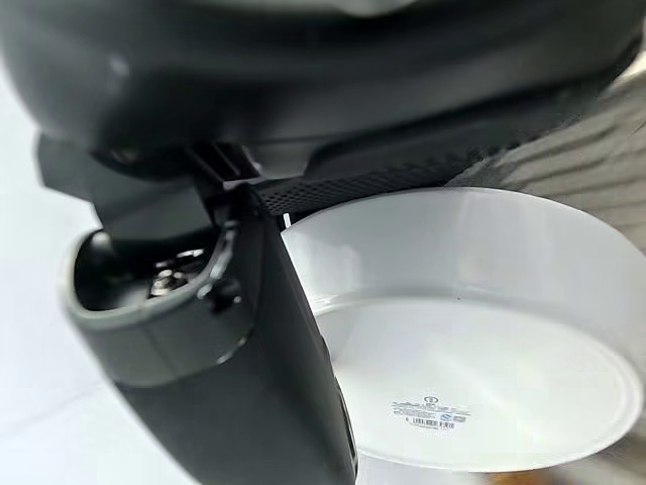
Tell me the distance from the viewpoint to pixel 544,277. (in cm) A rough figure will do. 10
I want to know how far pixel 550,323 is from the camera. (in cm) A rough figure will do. 10
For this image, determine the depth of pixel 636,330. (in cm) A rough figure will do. 11
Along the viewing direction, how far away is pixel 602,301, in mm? 104
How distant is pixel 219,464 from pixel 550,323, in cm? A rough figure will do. 11
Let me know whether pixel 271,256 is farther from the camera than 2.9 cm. yep
